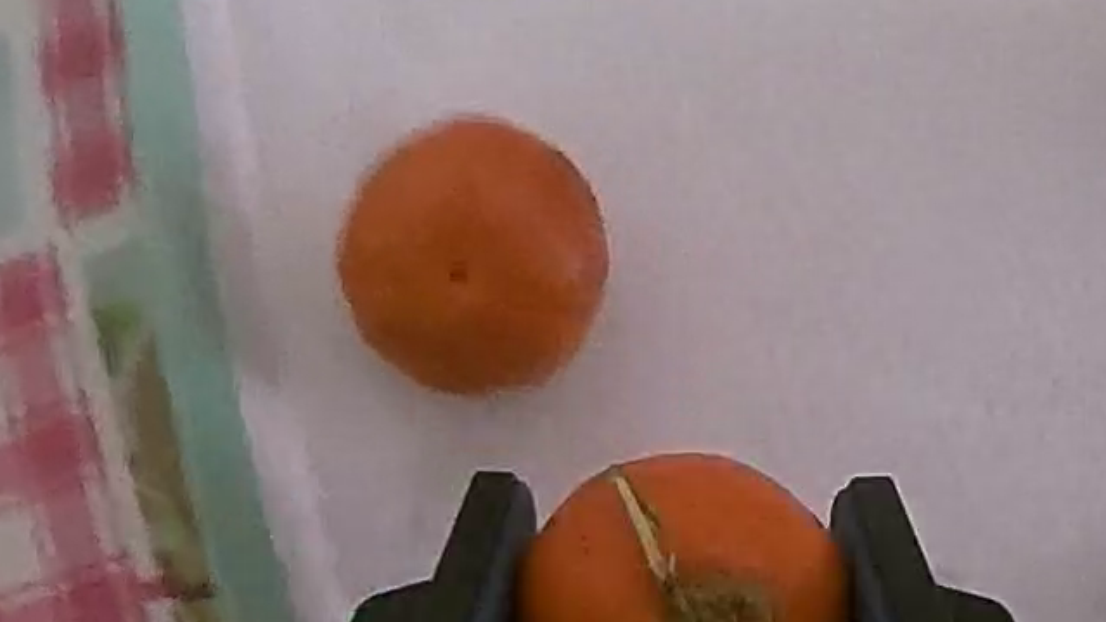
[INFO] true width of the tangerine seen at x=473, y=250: 3 cm
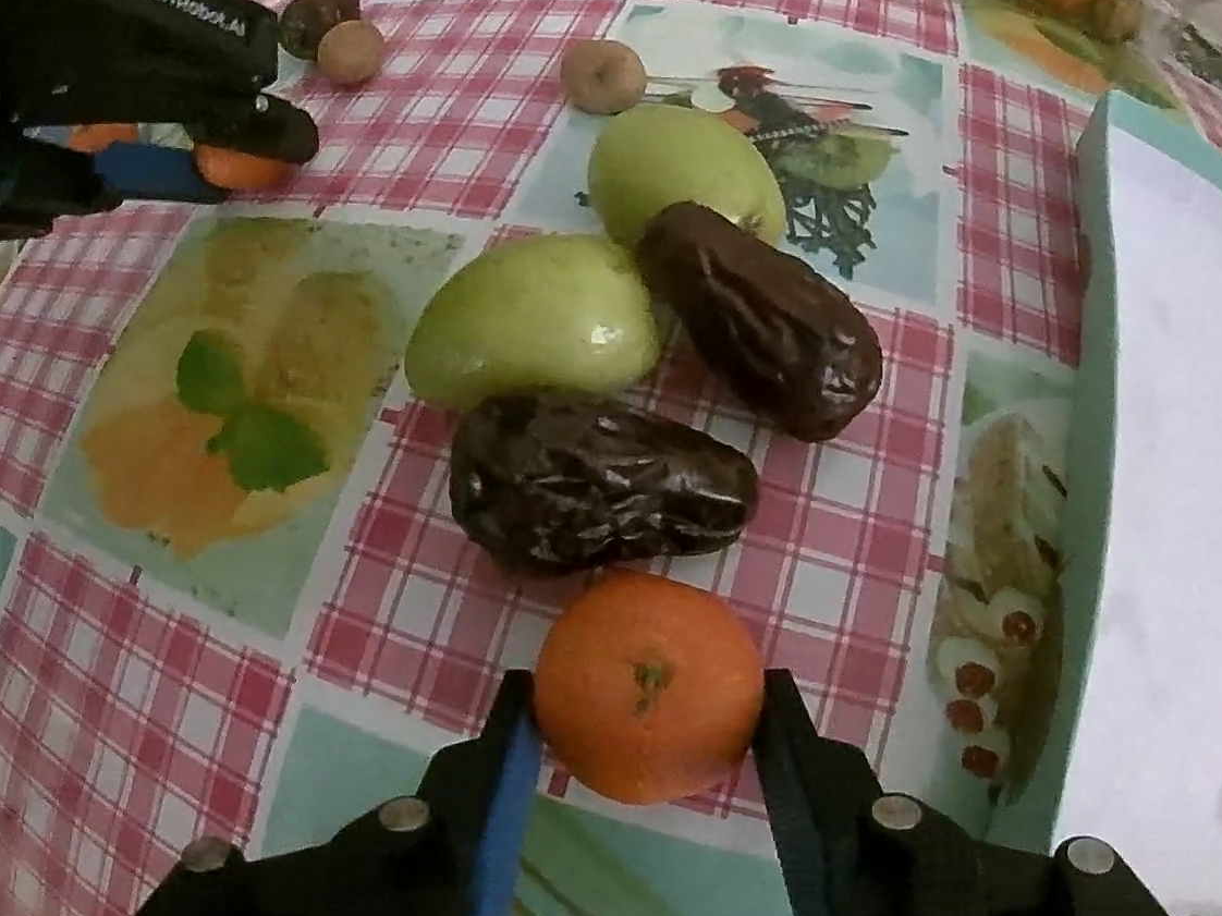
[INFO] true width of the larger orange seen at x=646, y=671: 4 cm
